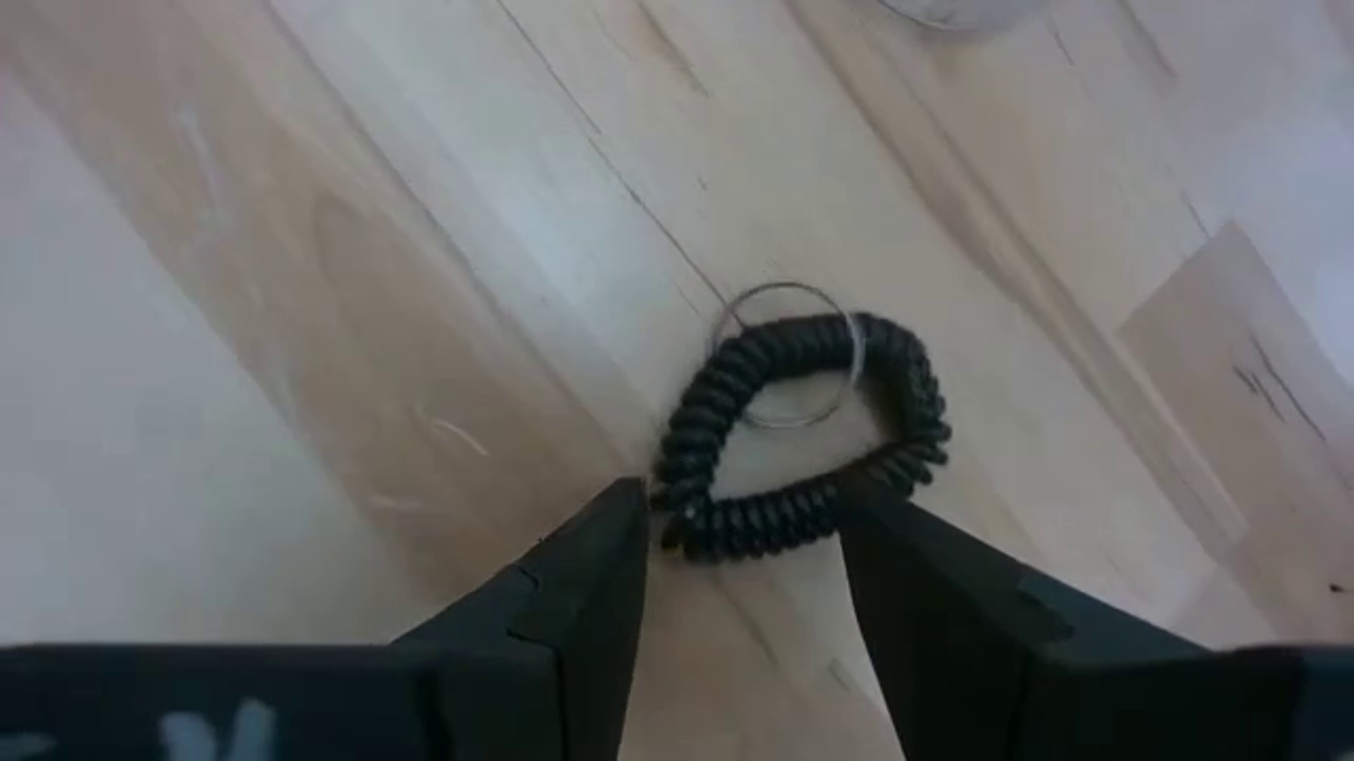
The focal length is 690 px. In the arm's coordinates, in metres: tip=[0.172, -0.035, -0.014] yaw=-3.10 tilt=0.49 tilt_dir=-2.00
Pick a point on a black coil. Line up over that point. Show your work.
Black coil: at (745, 527)
Spot straight below the gripper: (746, 501)
Error right in the image ~ 0.000 m
Error up in the image ~ -0.004 m
Image right, in the arm's axes = (cos(yaw), sin(yaw)) = (cos(-3.10), sin(-3.10)) = (-0.999, -0.042)
Image up, in the arm's axes = (-sin(yaw), cos(yaw)) = (0.042, -0.999)
Move = error right * image right + error up * image up = 0.000 * (-0.999, -0.042) + (-0.004) * (0.042, -0.999) = (0.000, 0.004) m
New position = tip + move = (0.172, -0.035) + (0.000, 0.004) = (0.172, -0.031) m
Length of the move = sqrt(0.000**2 + 0.004**2) = 0.004 m
Already lined up (within 0.02 m)? 0.004 < 0.02, so yes
